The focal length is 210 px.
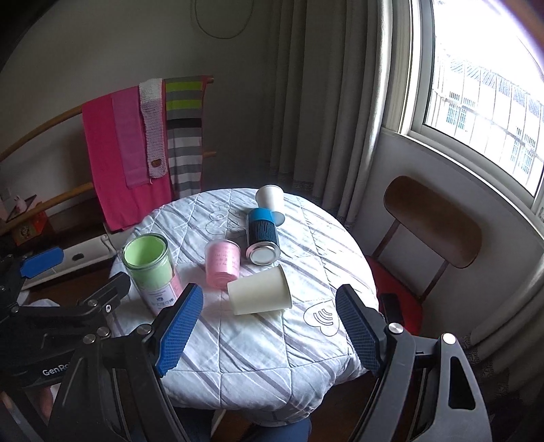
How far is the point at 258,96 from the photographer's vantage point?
1299 mm

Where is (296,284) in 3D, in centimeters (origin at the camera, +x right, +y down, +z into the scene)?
(5.0, 9.2, 36.3)

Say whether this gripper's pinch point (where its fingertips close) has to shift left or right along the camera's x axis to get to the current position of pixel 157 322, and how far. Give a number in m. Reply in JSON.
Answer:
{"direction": "left", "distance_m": 0.050}

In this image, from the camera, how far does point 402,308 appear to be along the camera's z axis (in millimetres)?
619

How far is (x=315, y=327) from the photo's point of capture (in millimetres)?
297

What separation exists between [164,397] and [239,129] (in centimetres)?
157.8

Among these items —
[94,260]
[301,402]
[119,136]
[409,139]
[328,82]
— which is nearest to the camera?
[301,402]

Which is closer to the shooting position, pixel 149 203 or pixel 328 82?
pixel 328 82

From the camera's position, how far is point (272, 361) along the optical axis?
0.253m

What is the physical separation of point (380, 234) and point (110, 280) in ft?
3.217

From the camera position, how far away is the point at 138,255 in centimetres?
25.6

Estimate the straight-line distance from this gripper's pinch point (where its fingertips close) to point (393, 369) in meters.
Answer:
0.090

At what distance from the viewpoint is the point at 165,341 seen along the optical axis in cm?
7.0

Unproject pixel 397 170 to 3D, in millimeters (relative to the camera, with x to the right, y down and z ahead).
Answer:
(537, -256, 723)

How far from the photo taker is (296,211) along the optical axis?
0.545m

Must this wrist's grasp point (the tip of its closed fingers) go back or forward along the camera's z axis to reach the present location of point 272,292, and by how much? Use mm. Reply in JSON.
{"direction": "forward", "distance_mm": 154}

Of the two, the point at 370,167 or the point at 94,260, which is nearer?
the point at 370,167

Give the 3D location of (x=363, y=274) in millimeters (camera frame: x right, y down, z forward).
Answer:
(194, 85, 389)

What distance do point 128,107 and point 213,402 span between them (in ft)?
3.999

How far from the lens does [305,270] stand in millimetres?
390

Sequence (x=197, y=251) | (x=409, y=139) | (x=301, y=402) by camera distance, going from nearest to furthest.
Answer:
1. (x=301, y=402)
2. (x=197, y=251)
3. (x=409, y=139)

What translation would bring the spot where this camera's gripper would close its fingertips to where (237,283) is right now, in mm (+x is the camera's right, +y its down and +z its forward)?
(-46, 38, 170)

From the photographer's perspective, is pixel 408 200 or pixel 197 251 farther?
pixel 408 200

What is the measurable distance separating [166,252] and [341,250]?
352 millimetres

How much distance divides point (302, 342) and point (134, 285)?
1.023 ft

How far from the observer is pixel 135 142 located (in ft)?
2.873

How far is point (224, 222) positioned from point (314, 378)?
1.264ft
